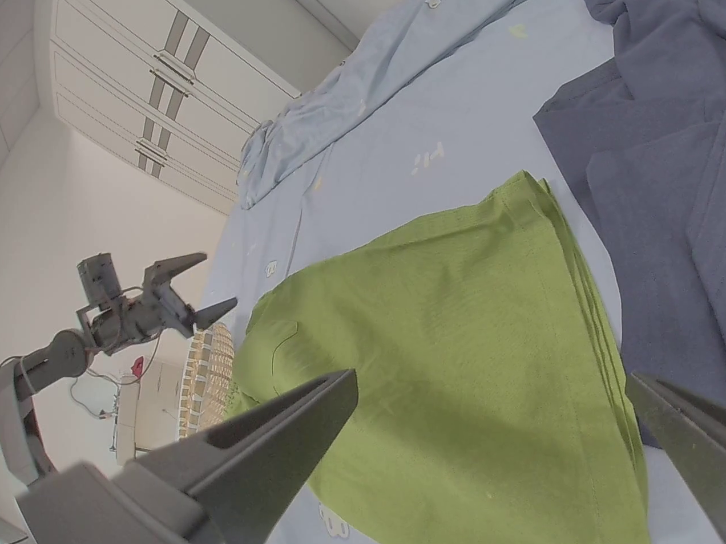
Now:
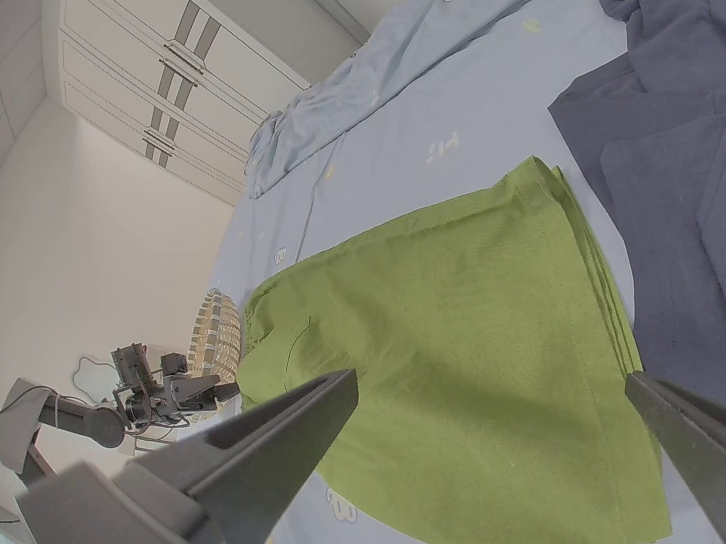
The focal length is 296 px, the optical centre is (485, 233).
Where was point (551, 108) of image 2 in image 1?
[536, 118]
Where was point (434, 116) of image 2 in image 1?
[420, 126]
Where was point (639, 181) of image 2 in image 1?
[626, 195]
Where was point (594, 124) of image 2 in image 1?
[580, 133]
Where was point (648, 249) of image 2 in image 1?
[636, 267]
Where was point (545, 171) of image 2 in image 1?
[535, 187]
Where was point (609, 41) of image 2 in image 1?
[596, 46]
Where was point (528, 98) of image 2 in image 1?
[513, 107]
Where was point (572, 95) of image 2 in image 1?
[557, 103]
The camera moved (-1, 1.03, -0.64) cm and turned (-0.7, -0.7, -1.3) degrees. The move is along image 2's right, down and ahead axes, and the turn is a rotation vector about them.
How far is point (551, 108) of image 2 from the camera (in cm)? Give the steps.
In image 1: (536, 118)
Lens distortion: too large to triangulate
Depth ≈ 27.5 cm
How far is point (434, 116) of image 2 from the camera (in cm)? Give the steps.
In image 1: (420, 126)
Lens distortion: small
Without the rotation = (420, 126) rotated by (0.7, 0.7, 1.3) degrees = (426, 121)
Parallax in x = 426 − 434 = -8 px, too small to triangulate
Depth ≈ 39.7 cm
